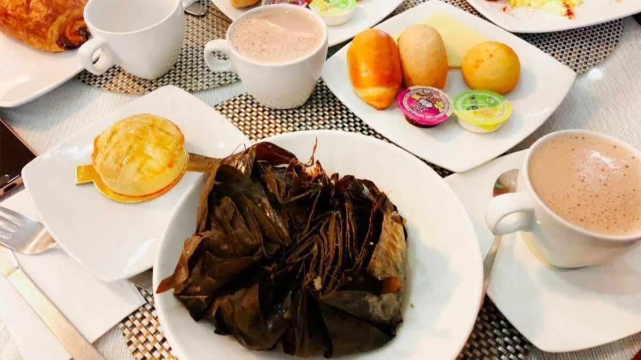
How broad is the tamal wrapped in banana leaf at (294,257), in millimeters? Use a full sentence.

The tamal wrapped in banana leaf at (294,257) measures 145 millimeters across.

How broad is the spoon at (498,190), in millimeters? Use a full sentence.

The spoon at (498,190) measures 36 millimeters across.

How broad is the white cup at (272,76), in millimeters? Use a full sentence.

The white cup at (272,76) measures 108 millimeters across.

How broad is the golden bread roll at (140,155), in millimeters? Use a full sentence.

The golden bread roll at (140,155) measures 76 millimeters across.

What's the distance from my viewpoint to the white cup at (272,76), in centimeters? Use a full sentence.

The distance between the lens and the white cup at (272,76) is 52.4 centimeters.

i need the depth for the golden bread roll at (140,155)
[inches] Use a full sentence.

The golden bread roll at (140,155) lies at roughly 19.0 inches from the camera.

